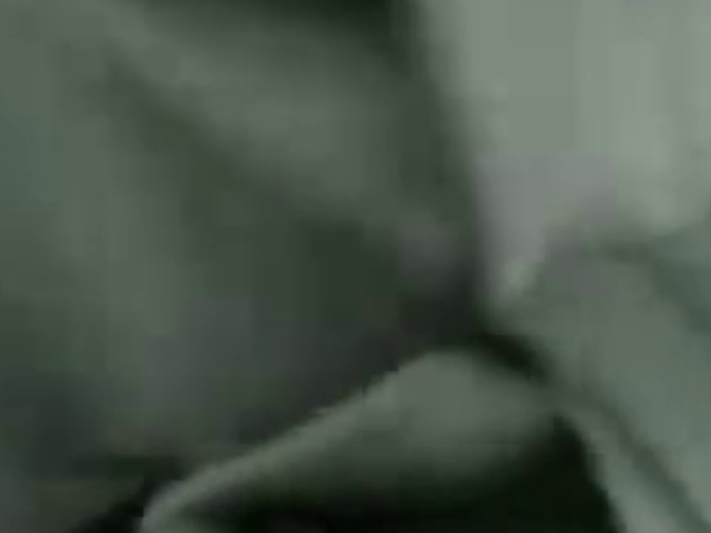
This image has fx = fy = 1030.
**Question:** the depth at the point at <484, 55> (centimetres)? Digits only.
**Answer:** 10.9

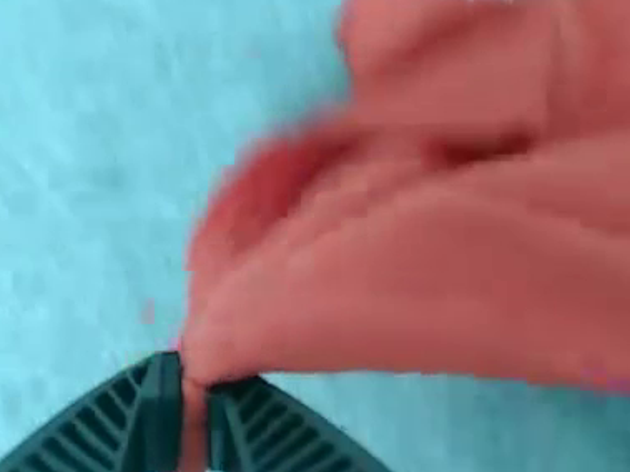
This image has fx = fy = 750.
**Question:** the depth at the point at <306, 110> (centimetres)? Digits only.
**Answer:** 30.6

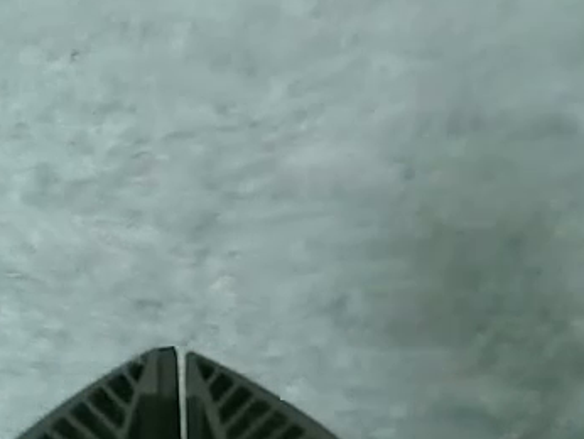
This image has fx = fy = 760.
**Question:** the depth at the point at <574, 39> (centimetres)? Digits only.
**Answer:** 34.8

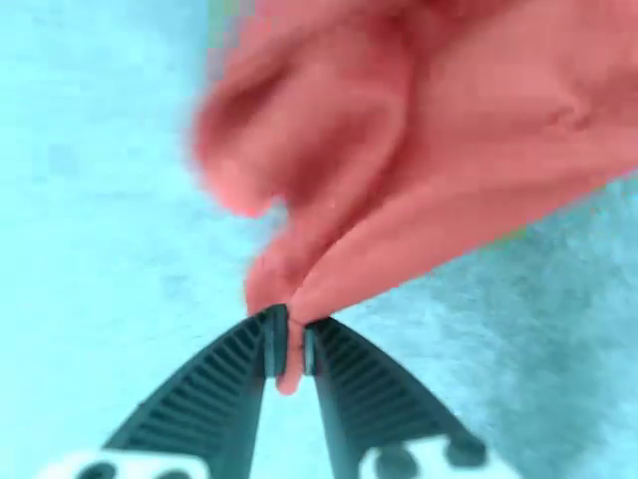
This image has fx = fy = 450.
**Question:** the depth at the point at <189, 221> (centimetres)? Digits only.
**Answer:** 21.8

